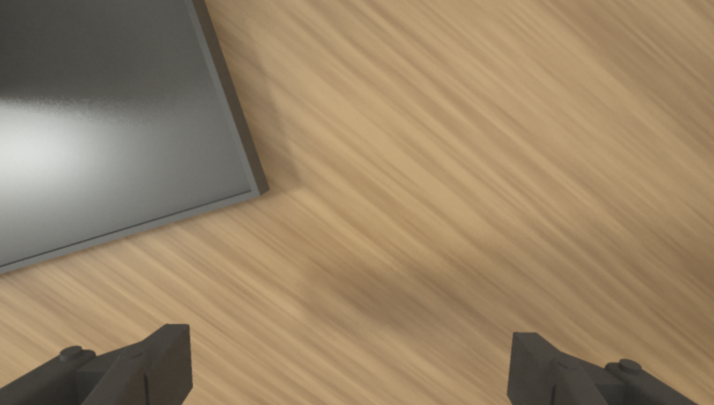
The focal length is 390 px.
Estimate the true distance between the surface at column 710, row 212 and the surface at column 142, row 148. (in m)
about 0.208 metres

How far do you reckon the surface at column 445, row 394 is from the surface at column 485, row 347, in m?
about 0.026 metres

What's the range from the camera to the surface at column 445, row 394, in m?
about 0.158 metres

